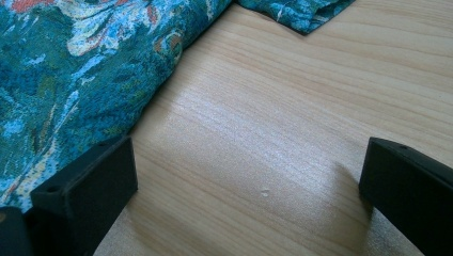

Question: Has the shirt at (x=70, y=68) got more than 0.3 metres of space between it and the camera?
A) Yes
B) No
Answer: B

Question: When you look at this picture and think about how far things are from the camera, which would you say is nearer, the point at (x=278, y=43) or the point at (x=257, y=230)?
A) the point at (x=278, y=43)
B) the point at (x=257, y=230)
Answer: B

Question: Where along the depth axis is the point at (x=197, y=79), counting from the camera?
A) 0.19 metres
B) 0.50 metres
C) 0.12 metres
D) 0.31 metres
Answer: C

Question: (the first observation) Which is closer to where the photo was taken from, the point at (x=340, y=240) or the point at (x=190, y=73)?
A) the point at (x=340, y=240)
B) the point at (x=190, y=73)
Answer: A

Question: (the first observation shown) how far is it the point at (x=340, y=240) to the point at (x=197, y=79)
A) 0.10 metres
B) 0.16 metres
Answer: A

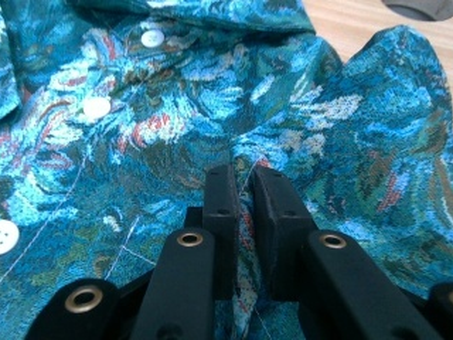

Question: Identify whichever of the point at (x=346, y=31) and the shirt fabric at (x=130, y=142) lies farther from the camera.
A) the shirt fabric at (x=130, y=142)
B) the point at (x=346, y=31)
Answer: B

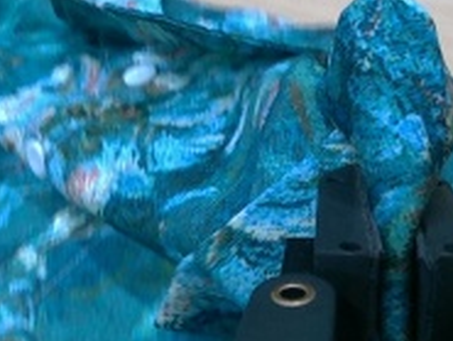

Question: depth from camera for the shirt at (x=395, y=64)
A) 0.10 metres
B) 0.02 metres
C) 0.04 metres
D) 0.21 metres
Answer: A

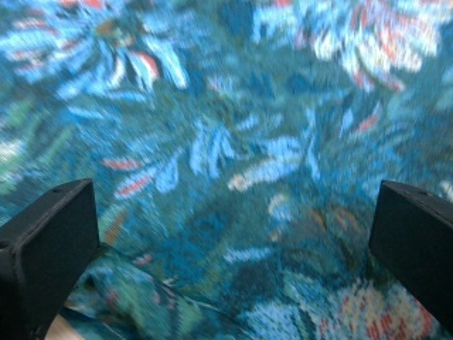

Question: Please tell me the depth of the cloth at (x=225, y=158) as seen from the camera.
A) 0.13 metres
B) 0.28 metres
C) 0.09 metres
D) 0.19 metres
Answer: A

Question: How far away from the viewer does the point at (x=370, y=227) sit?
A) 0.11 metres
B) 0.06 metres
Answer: A

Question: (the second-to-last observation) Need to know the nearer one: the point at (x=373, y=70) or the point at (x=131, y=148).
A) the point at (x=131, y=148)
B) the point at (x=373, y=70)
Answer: B

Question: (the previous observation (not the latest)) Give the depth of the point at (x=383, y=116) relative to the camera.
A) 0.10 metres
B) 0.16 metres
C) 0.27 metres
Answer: A

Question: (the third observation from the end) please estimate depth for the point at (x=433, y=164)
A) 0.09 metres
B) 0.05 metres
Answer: A

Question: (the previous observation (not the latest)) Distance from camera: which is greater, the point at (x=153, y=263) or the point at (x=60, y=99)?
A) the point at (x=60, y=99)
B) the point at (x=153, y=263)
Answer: A

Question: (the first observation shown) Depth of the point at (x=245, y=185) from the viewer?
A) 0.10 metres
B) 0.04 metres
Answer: A

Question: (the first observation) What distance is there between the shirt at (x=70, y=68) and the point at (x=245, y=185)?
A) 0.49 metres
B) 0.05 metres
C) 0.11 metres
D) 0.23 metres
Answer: C

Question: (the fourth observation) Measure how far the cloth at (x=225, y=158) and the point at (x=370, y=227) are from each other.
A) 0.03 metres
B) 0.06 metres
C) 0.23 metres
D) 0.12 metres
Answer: B

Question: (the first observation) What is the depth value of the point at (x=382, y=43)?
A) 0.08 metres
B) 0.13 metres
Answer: B

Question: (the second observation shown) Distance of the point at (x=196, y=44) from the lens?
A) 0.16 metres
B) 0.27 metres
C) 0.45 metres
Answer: A

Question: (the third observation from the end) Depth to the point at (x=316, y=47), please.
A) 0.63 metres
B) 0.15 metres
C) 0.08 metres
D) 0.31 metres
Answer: B

